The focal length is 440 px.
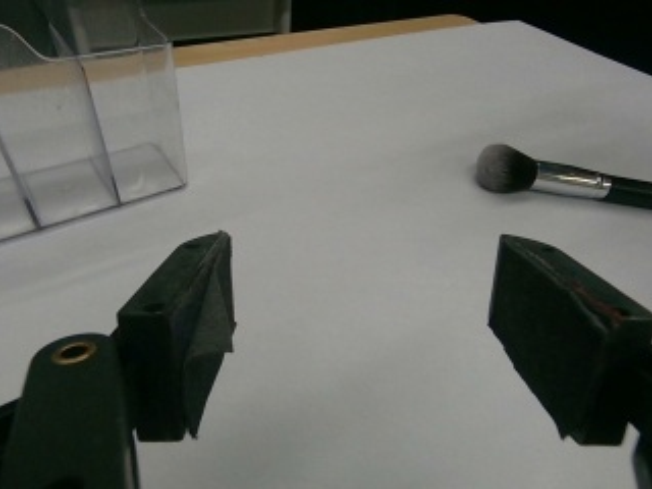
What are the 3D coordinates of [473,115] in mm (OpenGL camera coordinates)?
(129, 113, -387)

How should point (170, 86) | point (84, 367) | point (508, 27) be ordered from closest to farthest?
1. point (84, 367)
2. point (170, 86)
3. point (508, 27)

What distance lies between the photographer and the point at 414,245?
0.835ft

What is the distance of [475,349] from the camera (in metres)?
0.206

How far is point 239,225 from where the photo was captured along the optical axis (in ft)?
0.823

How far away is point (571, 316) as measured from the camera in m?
0.074

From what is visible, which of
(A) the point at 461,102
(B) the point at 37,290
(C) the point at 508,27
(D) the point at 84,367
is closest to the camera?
(D) the point at 84,367

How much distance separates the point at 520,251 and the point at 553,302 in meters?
0.014

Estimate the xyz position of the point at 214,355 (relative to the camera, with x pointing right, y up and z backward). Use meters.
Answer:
(-0.022, -0.022, -0.087)

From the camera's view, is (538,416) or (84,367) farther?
(538,416)

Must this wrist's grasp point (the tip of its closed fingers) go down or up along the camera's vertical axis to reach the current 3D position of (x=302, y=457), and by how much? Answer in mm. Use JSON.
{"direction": "down", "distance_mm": 71}

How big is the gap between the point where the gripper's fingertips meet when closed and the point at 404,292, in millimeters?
119

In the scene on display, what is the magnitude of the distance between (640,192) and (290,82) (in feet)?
0.930

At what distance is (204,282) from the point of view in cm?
8.2

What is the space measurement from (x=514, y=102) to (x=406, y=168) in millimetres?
174

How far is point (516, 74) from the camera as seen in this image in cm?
46.3

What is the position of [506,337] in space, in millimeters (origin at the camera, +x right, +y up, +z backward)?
(38, -20, -94)

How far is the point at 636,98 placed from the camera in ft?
1.467

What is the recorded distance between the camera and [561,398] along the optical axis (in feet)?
0.252

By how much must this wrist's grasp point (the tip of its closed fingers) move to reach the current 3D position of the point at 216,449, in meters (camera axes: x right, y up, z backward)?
(-0.048, -0.067, -0.047)

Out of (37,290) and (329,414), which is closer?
(329,414)

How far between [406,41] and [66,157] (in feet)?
1.335

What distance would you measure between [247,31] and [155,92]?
1695 mm

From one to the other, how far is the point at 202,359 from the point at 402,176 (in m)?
0.246

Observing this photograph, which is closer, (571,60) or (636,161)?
(636,161)

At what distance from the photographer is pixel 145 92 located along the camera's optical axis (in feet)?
0.716

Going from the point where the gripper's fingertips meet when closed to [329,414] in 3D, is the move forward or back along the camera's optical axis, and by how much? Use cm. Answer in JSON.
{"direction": "forward", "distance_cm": 6.1}
